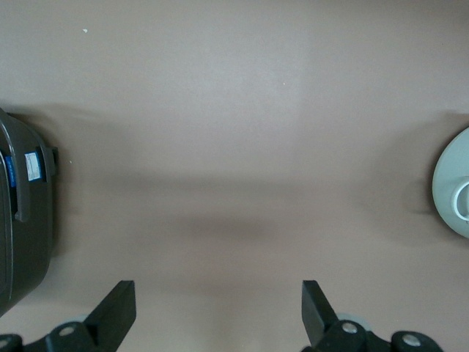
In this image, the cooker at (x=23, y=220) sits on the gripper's left.
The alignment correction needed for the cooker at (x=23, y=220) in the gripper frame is 32.1 centimeters to the left and 2.5 centimeters down.
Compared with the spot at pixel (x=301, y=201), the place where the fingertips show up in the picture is lower.
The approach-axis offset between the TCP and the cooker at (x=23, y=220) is 27.0 centimeters.
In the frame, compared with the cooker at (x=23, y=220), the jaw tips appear lower.
